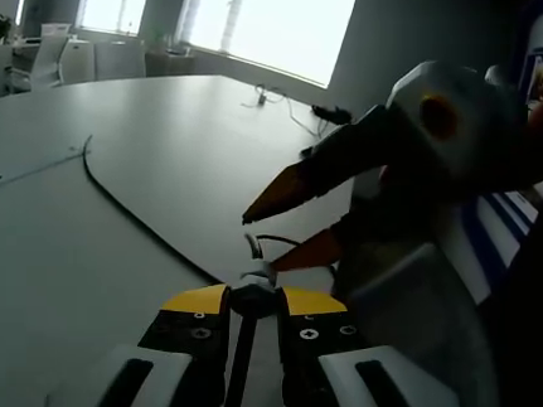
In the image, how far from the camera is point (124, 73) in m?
1.50

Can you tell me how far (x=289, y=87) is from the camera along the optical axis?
2252 mm

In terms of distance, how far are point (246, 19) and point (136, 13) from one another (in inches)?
66.13

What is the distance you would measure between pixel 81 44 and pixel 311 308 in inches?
148.08

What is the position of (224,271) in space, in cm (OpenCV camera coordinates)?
(-6.7, 10.1, 38.0)

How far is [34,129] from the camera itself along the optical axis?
47.9cm

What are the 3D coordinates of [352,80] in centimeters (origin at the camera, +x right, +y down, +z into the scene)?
(70.5, -102.5, 201.9)

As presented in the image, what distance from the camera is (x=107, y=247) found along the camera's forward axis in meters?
0.33

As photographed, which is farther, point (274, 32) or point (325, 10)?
point (274, 32)

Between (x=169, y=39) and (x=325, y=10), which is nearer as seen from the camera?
(x=325, y=10)

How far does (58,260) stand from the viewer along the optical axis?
0.890 ft

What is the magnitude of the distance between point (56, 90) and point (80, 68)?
2.53 metres

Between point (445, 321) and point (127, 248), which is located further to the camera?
point (127, 248)

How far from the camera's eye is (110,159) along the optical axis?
1.668ft

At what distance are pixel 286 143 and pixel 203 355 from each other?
942mm

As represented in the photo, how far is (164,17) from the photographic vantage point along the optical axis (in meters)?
2.36

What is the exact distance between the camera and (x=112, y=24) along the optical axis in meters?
2.67

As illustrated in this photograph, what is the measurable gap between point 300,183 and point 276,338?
23.0 centimetres

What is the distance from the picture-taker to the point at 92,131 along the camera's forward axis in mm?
577

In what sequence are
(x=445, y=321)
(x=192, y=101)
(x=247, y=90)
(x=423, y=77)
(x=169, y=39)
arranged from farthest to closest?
(x=169, y=39) > (x=247, y=90) > (x=192, y=101) > (x=445, y=321) > (x=423, y=77)

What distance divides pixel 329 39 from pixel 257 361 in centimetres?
245.3

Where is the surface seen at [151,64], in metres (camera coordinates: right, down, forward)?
(-1.093, -1.246, 2.018)

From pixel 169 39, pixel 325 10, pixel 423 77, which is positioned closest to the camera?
pixel 423 77
